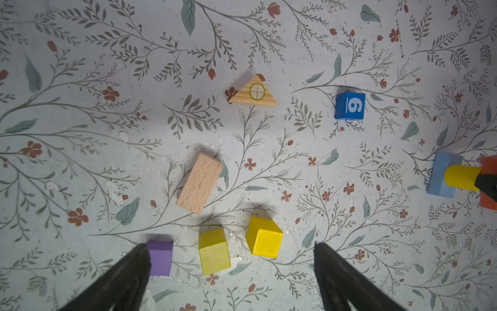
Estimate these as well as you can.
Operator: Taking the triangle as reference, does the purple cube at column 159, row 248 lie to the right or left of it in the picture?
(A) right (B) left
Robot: B
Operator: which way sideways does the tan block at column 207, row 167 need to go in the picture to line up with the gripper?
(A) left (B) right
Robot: B
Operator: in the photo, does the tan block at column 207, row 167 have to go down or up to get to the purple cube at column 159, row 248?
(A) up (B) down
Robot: B
